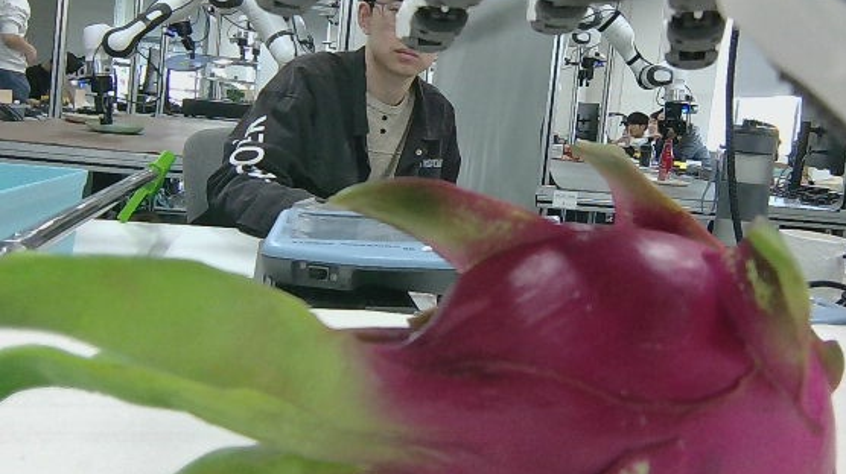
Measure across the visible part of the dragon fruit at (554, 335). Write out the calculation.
Actual span ≈ 12.3 cm
Edges: (75, 335), (816, 335)
Span in pixels = 816 - 75 = 741 px
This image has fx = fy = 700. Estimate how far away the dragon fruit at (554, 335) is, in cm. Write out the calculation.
Depth = focal length · actual span / span in pixels = 700 · 12.3 / 741 = 11.6 cm
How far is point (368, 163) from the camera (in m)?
1.38
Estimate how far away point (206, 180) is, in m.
1.31
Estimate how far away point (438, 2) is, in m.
0.18
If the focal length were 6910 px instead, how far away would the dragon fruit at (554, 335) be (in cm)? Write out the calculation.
Depth = focal length · actual span / span in pixels = 6910 · 12.3 / 741 = 114.7 cm
